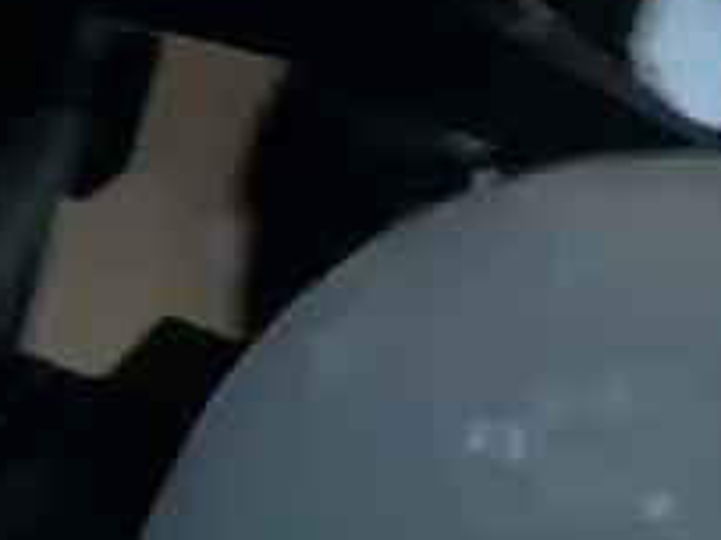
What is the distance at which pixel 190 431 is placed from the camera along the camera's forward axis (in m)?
0.08

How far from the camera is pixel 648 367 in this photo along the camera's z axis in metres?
0.07

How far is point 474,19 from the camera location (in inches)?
4.84

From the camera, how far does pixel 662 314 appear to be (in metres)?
0.07

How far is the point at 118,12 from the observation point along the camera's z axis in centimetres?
11.9

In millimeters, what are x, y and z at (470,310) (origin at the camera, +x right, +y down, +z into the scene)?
(7, 2, 71)

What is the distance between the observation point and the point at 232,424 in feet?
0.25

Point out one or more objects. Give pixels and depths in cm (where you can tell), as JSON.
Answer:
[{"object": "shiny round silvery disc", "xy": [658, 55]}, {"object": "smooth frosted-white pear-shaped lightbulb", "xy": [658, 470], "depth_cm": 6.3}]

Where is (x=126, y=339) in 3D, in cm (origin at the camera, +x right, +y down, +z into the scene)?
(-4.1, 1.2, 22.5)

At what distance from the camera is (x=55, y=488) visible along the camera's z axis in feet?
0.25

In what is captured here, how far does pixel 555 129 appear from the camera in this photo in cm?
12.4
